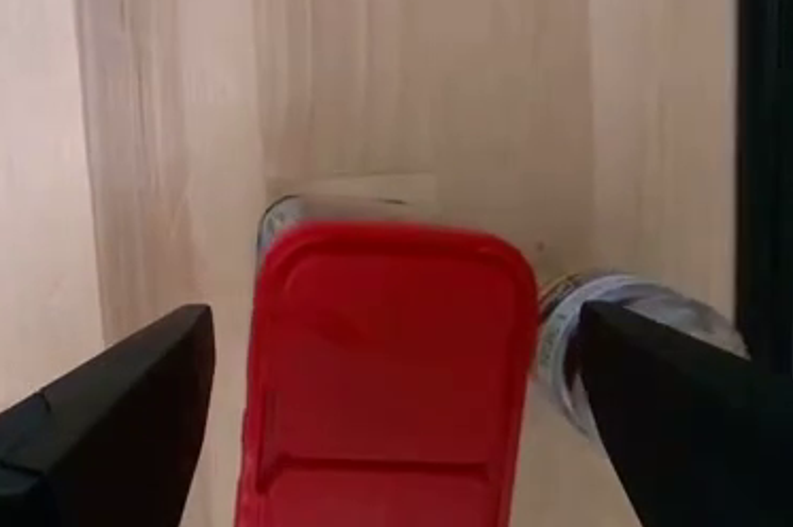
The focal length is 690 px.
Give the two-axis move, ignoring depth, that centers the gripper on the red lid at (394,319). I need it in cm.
right: 0.1 cm and up: 0.2 cm
